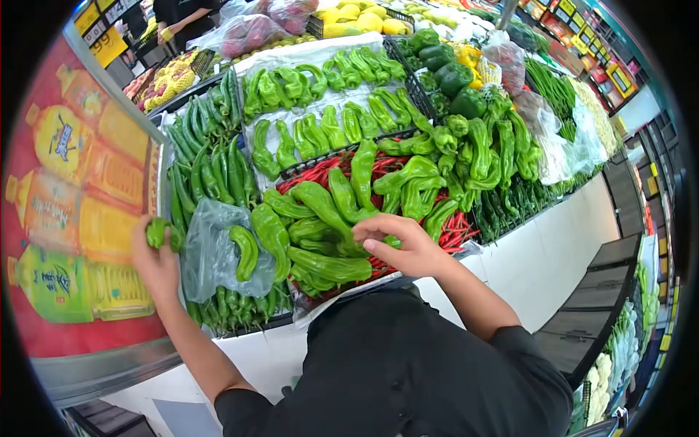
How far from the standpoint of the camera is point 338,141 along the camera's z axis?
0.561 m

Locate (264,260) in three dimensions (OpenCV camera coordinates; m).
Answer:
(-0.172, 0.074, 0.448)

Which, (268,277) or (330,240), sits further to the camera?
(330,240)

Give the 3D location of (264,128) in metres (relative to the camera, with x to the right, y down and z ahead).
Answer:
(-0.231, -0.269, 0.558)

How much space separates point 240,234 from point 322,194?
197 mm

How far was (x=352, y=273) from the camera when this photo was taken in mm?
472

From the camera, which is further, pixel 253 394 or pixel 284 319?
pixel 284 319

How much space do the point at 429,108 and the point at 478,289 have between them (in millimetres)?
504

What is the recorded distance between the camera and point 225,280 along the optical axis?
1.394 ft

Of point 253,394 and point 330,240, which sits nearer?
point 253,394

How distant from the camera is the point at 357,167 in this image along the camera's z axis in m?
0.450

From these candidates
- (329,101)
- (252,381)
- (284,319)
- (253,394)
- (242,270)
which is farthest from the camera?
(252,381)

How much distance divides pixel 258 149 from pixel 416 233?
471mm

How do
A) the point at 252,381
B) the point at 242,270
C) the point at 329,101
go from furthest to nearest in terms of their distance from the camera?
the point at 252,381
the point at 329,101
the point at 242,270

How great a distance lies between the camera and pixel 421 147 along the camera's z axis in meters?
0.443

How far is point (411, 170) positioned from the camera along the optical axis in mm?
431

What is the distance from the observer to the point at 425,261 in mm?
292

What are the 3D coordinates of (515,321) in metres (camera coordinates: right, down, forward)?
(0.305, 0.173, 0.290)

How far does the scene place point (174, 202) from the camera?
42.4 centimetres

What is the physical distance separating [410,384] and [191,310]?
48.8 cm

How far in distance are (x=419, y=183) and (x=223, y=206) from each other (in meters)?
0.410

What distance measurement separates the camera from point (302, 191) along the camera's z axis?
44.4 centimetres

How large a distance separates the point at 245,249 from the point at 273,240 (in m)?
0.074
